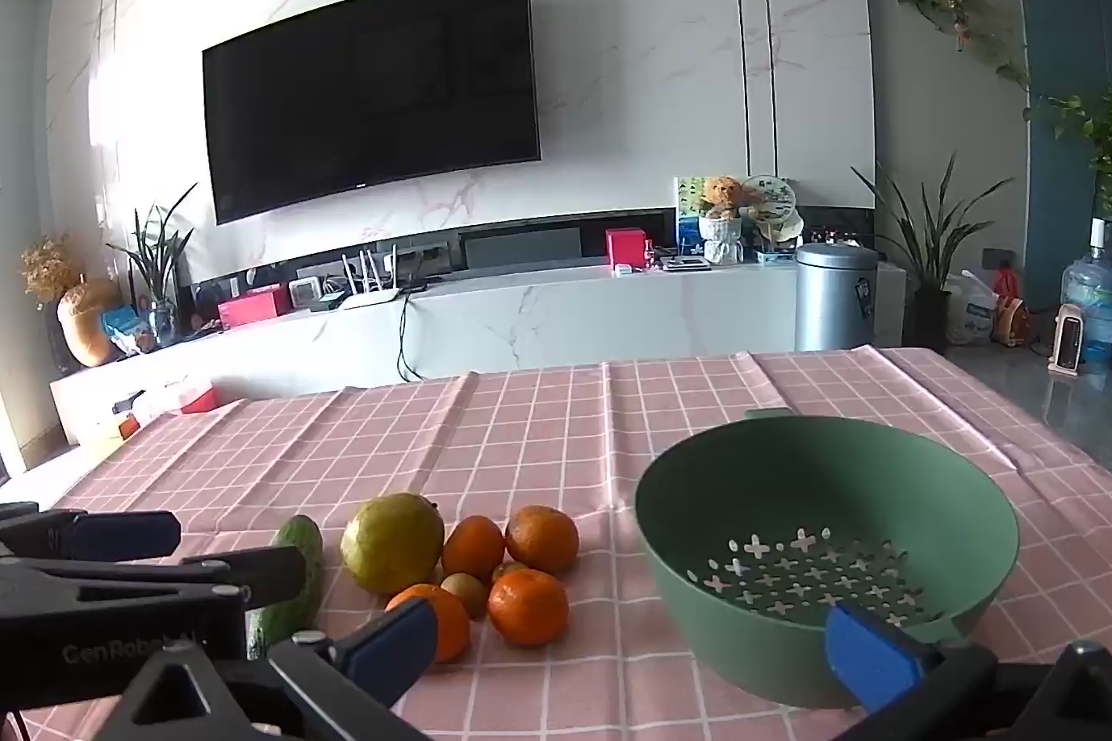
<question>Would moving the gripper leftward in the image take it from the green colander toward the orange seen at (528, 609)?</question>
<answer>Yes</answer>
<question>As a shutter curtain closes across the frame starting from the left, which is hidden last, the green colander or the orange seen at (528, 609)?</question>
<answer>The green colander</answer>
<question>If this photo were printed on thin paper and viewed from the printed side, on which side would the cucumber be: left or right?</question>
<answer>Left</answer>
